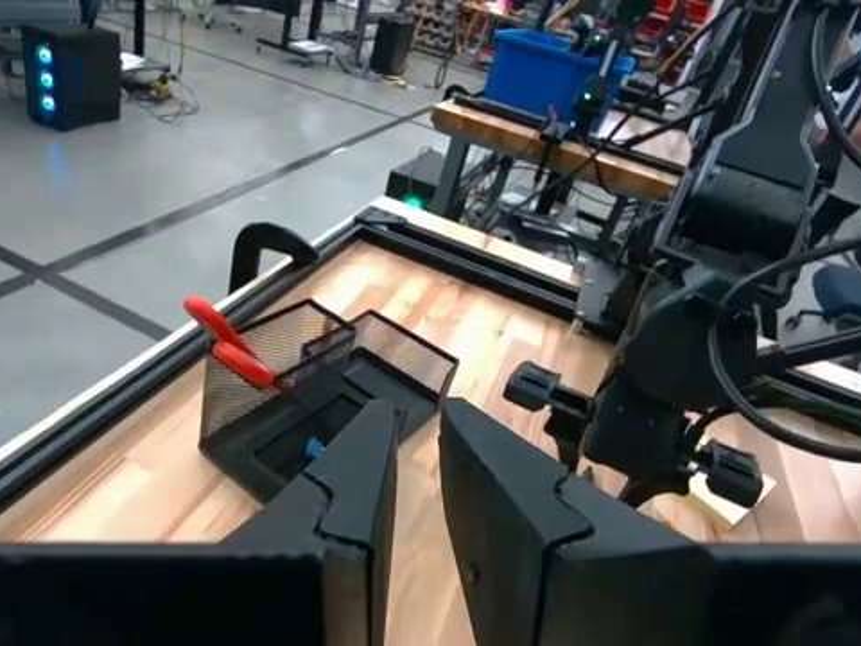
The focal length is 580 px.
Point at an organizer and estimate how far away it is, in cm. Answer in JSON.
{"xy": [259, 440], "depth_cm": 44.6}
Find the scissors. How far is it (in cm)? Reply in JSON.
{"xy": [232, 350], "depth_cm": 33.4}
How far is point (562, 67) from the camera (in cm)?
176.2
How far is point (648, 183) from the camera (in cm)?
154.2
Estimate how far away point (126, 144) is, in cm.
317.8
